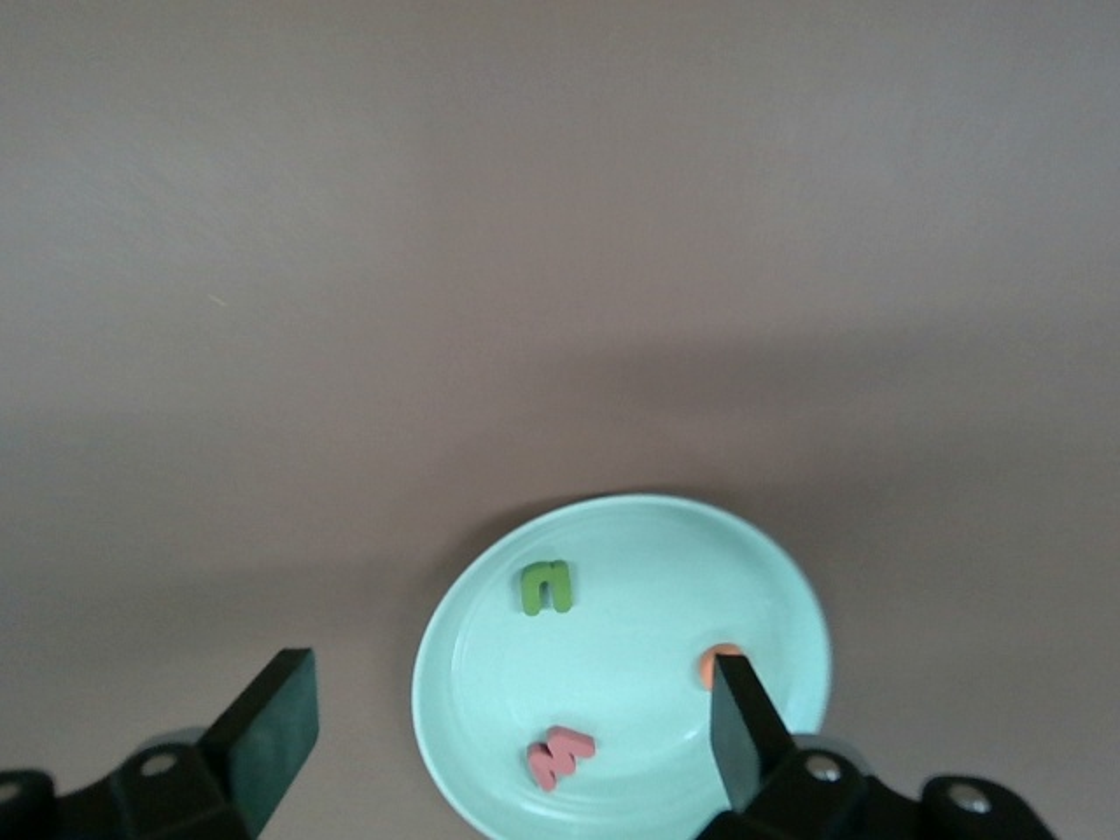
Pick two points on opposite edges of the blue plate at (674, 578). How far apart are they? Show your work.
True size ≈ 19.7 cm
Edges: (415, 667), (828, 667)
Size in the image = 828 − 415 = 413 px
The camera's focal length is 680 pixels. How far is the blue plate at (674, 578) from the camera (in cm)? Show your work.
Depth = focal length × true size ÷ size in the image = 680 × 19.7 ÷ 413 = 32.4 cm
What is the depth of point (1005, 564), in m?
0.351
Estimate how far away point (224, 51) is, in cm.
26.7
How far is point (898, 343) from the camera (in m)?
0.320
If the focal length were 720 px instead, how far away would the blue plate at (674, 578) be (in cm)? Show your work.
Depth = focal length × true size ÷ size in the image = 720 × 19.7 ÷ 413 = 34.3 cm
